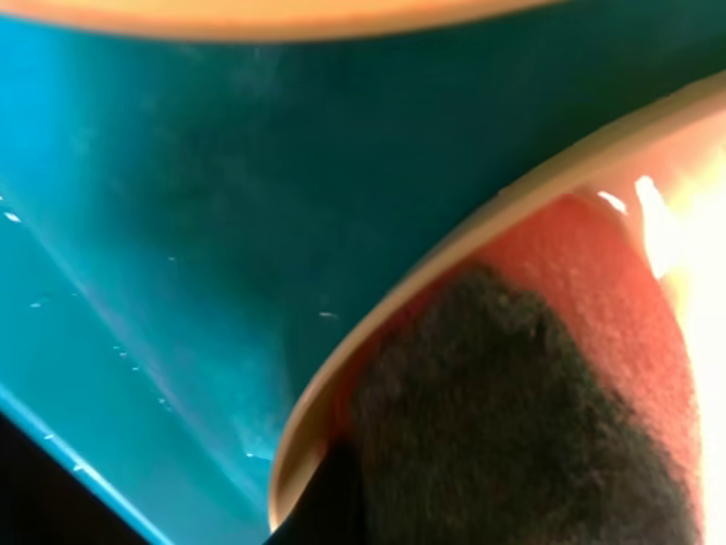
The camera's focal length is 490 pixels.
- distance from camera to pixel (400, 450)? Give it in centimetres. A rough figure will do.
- 7 cm
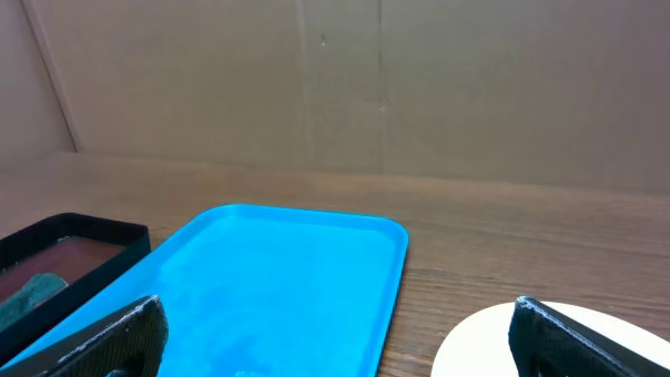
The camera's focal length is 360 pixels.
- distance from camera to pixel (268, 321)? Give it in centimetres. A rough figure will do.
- 34 cm
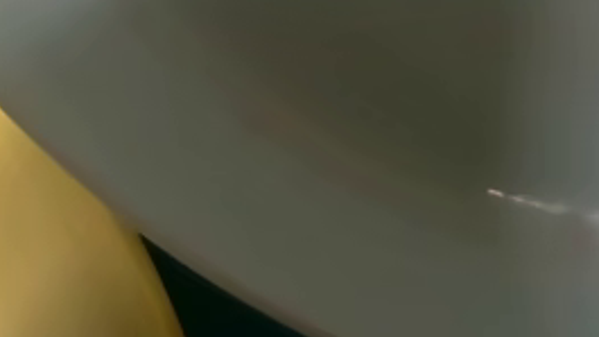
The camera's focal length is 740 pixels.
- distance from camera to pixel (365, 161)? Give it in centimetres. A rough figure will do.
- 9 cm
